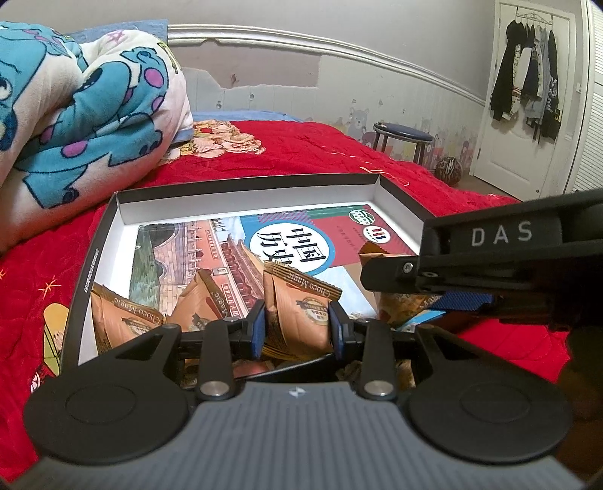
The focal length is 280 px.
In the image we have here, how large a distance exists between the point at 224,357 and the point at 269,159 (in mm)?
403

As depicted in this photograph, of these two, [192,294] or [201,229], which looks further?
[201,229]

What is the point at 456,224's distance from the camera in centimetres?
8.2

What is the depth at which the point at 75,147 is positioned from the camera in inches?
9.71

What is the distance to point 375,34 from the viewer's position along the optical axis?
3.955 feet

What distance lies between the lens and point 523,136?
184.7 cm

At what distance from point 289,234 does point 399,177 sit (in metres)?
0.29

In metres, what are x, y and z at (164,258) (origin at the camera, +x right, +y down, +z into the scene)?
(-0.114, 0.017, 0.223)

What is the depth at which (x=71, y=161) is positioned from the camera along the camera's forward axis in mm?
242

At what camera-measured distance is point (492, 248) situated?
0.07 m

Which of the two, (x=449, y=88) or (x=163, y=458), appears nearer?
(x=163, y=458)

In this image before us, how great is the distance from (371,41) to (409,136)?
63.6 cm

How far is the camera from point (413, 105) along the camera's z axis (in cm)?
162.0

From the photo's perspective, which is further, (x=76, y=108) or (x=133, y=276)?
(x=76, y=108)

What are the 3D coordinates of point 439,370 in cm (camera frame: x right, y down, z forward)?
(3.7, 3.4, 6.1)

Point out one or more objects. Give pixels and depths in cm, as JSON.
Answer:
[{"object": "door", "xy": [510, 154], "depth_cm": 202.8}]

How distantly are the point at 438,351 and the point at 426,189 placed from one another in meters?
0.41

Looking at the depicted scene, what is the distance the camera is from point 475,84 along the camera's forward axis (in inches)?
73.22
